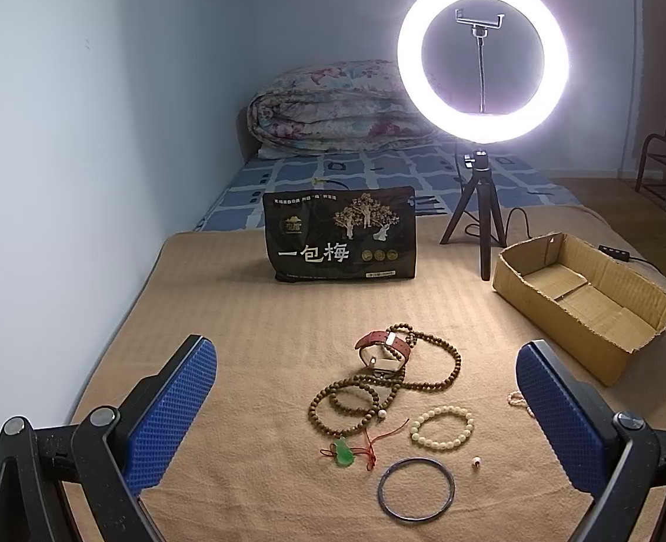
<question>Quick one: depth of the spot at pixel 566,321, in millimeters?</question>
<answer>368 mm.</answer>
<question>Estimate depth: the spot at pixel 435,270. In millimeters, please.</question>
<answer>580 mm.</answer>
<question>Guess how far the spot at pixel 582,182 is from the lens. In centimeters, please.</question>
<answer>168 cm.</answer>
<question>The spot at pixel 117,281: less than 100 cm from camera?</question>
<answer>Yep.</answer>
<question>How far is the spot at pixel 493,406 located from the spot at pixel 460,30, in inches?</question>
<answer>20 in.</answer>
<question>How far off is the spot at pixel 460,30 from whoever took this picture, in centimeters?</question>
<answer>41 cm.</answer>
